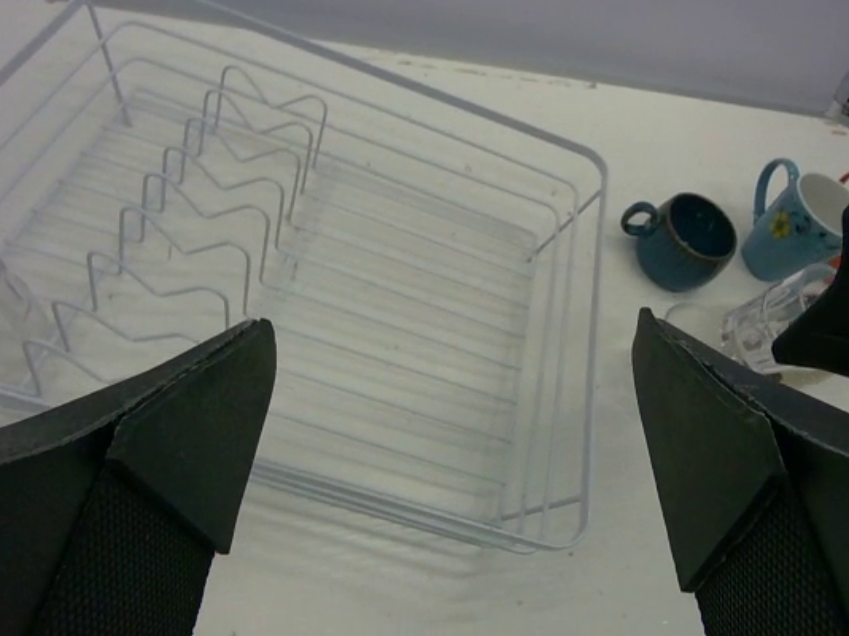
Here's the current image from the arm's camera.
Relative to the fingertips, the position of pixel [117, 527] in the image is lower.
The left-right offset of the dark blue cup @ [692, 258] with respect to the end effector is 20 cm right.
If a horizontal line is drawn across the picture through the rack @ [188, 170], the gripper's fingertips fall below it.
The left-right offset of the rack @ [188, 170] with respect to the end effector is 23 cm left.
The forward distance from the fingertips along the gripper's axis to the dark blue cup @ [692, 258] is 29 cm.
